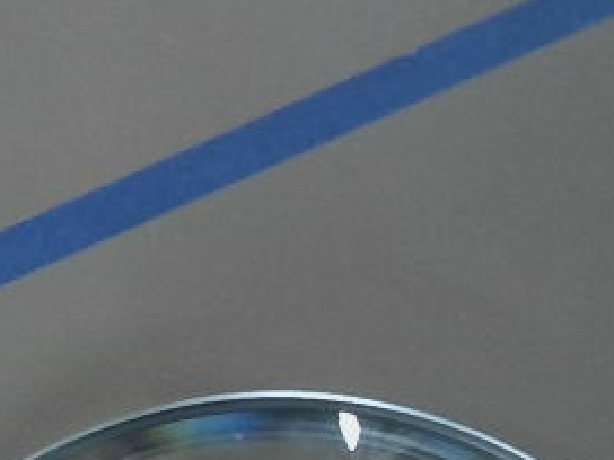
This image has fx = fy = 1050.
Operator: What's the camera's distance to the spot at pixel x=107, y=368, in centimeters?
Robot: 20
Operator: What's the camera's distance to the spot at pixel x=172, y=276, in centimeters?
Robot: 21
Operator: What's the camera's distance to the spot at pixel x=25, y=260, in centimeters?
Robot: 20
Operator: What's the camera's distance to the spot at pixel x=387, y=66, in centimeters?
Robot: 22
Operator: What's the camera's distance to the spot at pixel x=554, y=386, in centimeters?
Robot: 21
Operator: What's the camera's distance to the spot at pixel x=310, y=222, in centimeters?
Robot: 21
